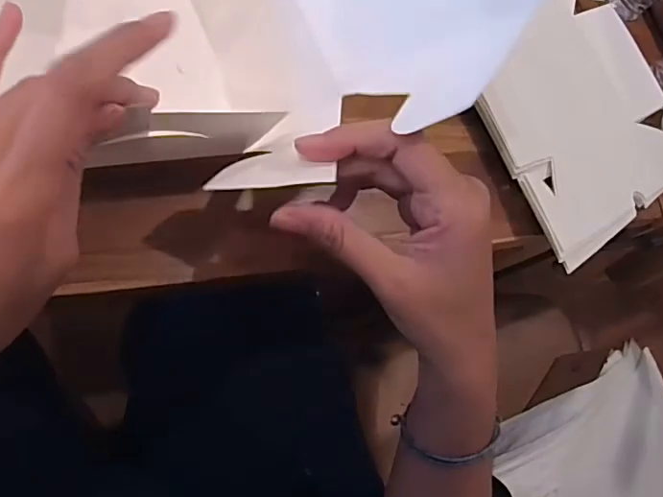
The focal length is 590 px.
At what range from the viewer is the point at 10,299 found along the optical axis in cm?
18.3

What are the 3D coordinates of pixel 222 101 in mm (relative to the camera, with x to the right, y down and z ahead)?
(-63, -87, 338)

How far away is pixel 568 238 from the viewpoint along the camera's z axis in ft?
1.333

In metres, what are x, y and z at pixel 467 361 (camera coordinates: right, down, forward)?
(0.071, 0.056, 0.293)

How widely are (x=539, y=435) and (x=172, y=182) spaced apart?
1.615ft

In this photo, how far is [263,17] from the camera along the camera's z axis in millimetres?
321

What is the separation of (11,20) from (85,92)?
7.9 cm

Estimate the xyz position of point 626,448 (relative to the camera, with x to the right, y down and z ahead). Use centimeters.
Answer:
(39.1, 24.7, 65.6)

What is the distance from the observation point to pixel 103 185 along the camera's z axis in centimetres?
27.7

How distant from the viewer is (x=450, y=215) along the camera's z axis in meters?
0.260

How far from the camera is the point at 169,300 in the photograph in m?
0.566

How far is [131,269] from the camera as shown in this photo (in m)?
0.285

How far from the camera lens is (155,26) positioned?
0.190 m

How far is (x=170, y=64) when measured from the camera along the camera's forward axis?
1.068 ft

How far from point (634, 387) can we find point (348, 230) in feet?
1.987
